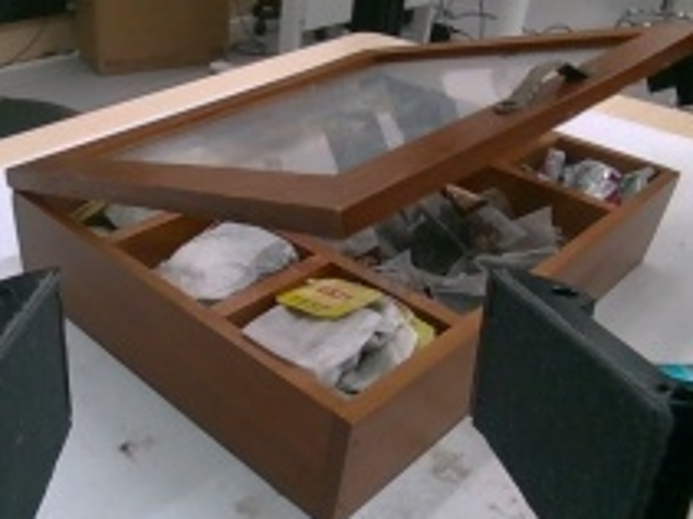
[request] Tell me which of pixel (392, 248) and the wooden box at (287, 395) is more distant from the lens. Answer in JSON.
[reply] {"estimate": "pixel (392, 248)"}
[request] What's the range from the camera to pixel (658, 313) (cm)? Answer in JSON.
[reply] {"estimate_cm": 37.4}
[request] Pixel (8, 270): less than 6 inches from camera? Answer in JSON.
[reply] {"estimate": false}
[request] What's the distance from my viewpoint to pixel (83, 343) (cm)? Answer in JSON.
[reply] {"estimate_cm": 29.2}
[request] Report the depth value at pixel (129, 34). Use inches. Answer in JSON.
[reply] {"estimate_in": 101.2}
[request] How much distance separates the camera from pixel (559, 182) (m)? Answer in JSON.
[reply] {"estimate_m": 0.377}
